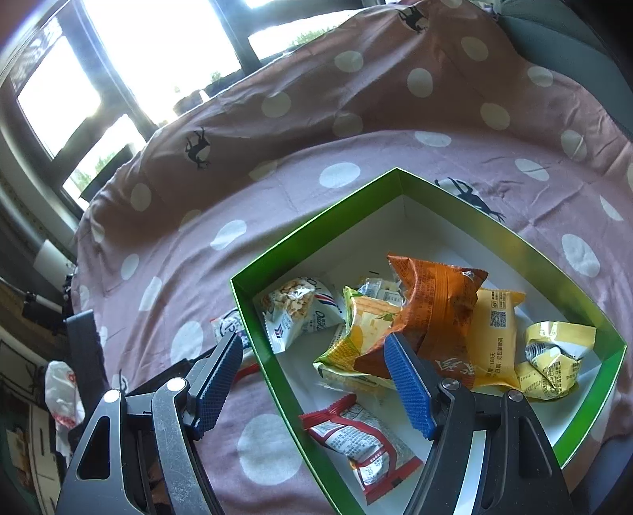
Operator: Tell me which of the green box @ column 317, row 222 and the point at column 455, row 153 sits nearer to the lens.
Robot: The green box @ column 317, row 222
Operator: Would you say the point at column 408, row 279 lies more than 300 mm from where the camera is?
Robot: No
Operator: Depth to the bedspread @ column 356, row 166, please. Measure in millimeters.
Robot: 364 mm
Operator: Calculate the distance from the bedspread @ column 356, row 166 to the point at column 459, row 427. Measure in millimeters.
Robot: 380 mm
Operator: What's the distance to the point at column 211, row 90 from the camera position in millimeters?
Robot: 886 mm
Operator: Can you tell how far the point at column 482, row 130 is from the camera in millimeters?
Robot: 345 mm
